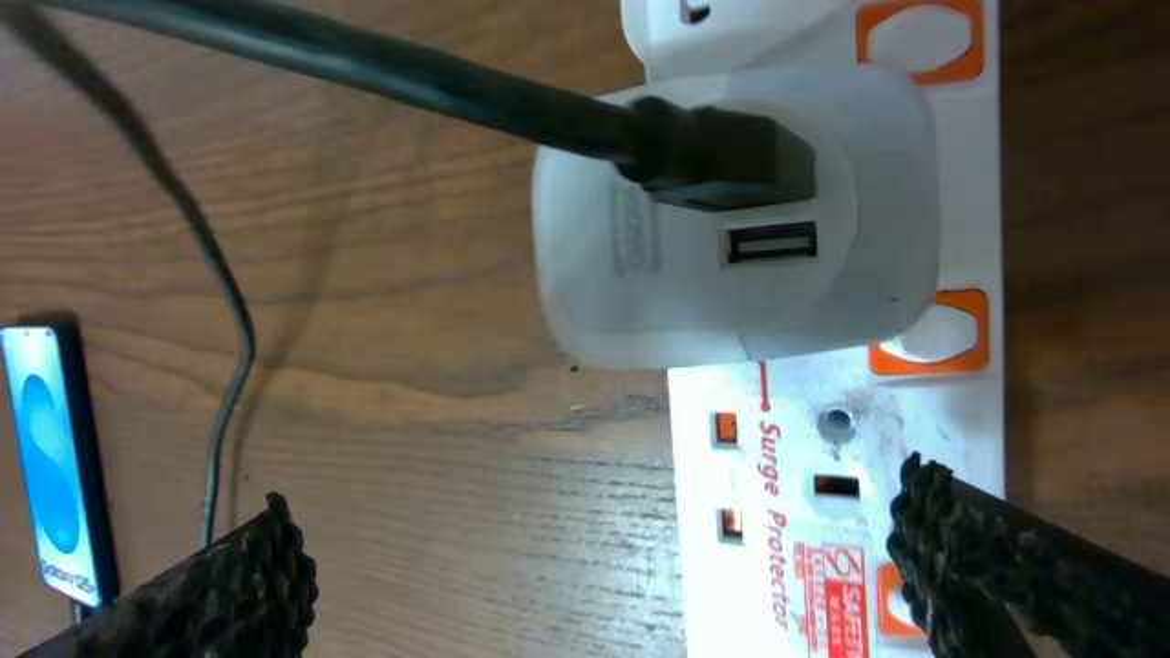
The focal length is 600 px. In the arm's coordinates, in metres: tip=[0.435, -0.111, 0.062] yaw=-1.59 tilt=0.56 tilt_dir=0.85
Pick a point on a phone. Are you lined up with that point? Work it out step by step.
Phone: at (42, 346)
Where the gripper would land: (669, 463)
Gap right in the image ≈ -0.351 m
Gap up in the image ≈ 0.007 m
Image right, in the arm's axes = (cos(yaw), sin(yaw)) = (cos(-1.59), sin(-1.59)) = (-0.019, -1.000)
Image up, in the arm's axes = (-sin(yaw), cos(yaw)) = (1.000, -0.019)
Move = gap right × image right + gap up × image up = -0.351 × (-0.019, -1.000) + 0.007 × (1.000, -0.019) = (0.014, 0.351) m
Target = tip + move = (0.435, -0.111) + (0.014, 0.351) = (0.449, 0.240) m
Distance to move = √(0.014² + 0.351²) = 0.351 m
Lined up (within 0.02 m)? 0.351 ≥ 0.02, so no
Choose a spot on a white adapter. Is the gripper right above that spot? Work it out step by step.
White adapter: at (680, 286)
Where the gripper would land: (669, 463)
Gap right in the image ≈ 0.012 m
Gap up in the image ≈ 0.041 m
Image right, in the arm's axes = (cos(yaw), sin(yaw)) = (cos(-1.59), sin(-1.59)) = (-0.019, -1.000)
Image up, in the arm's axes = (-sin(yaw), cos(yaw)) = (1.000, -0.019)
Move = gap right × image right + gap up × image up = 0.012 × (-0.019, -1.000) + 0.041 × (1.000, -0.019) = (0.041, -0.013) m
Target = tip + move = (0.435, -0.111) + (0.041, -0.013) = (0.476, -0.124) m
Distance to move = √(0.041² + (-0.013)²) = 0.043 m
Lined up (within 0.02 m)? 0.043 ≥ 0.02, so no
